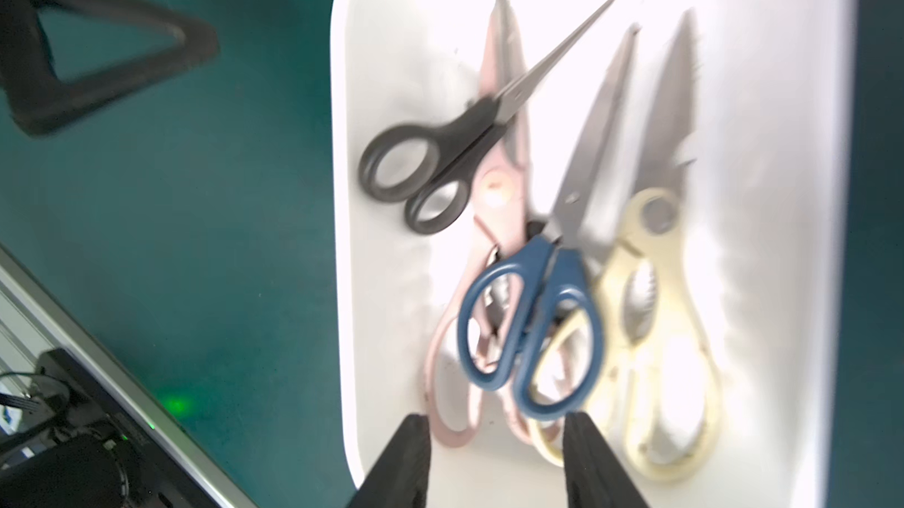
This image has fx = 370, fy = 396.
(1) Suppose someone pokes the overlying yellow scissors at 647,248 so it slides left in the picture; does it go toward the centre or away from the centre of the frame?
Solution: Toward the centre.
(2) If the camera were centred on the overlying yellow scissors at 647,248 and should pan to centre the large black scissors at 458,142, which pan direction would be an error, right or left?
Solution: Right.
